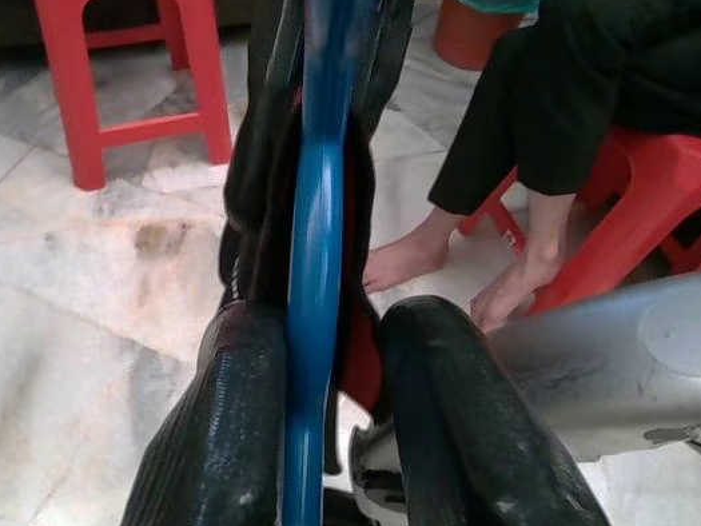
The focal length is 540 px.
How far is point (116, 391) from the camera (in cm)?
88.3
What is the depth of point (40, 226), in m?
1.03
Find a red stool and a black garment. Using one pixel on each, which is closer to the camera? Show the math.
Red stool: at (184, 0), depth ≈ 92.8 cm
Black garment: at (621, 48), depth ≈ 63.0 cm
Depths: 63.0 < 92.8
Closer: black garment
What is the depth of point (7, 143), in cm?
113.3
